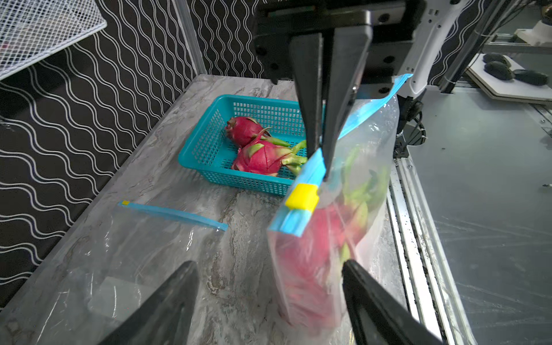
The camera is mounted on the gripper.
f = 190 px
Left or right: which lateral move takes the gripper away from the dragon fruit at x=242, y=127?
a) left b) right
b
Left or right in the image: which way should the blue zip strip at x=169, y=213 be moved to line up with the gripper?
a) right b) left
a
To place the blue zip strip at the dragon fruit at x=242, y=127, would a person move it down or up in the picture?
a) up b) down
a
